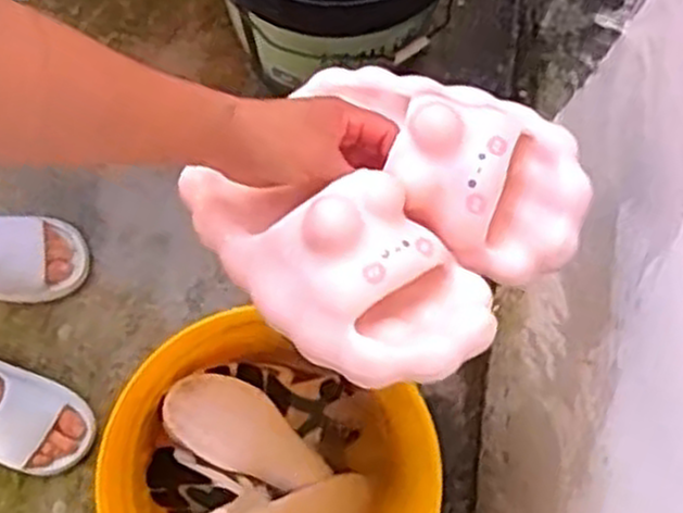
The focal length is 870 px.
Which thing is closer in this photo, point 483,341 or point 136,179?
point 483,341

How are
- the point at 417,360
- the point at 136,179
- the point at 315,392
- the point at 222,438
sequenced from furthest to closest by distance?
the point at 136,179
the point at 315,392
the point at 222,438
the point at 417,360

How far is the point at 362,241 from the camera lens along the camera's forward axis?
52.3 centimetres

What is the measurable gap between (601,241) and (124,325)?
684mm

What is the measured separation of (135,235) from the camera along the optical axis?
1.18 meters

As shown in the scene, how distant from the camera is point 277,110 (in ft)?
1.79

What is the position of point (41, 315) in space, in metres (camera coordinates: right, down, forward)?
(-0.402, 0.079, 1.168)

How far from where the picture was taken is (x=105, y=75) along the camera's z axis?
0.49 metres

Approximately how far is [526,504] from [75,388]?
589 millimetres

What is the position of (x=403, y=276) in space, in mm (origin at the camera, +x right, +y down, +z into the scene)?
(38, 12, 531)

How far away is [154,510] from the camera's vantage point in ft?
3.11

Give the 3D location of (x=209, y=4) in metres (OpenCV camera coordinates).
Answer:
(-0.194, -0.368, 1.253)

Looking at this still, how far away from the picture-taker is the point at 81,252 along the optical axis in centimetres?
116.8

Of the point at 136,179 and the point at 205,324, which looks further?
the point at 136,179

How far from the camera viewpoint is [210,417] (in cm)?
90.8

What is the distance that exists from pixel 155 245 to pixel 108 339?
0.14 metres

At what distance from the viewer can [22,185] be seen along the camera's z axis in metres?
1.18

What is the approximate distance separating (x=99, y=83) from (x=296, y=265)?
159mm

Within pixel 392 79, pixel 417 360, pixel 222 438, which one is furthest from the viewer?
pixel 222 438

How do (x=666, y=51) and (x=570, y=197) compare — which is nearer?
(x=570, y=197)

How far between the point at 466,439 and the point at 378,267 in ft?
2.20

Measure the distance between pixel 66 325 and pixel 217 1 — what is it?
0.51m

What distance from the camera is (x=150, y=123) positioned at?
51.8 centimetres
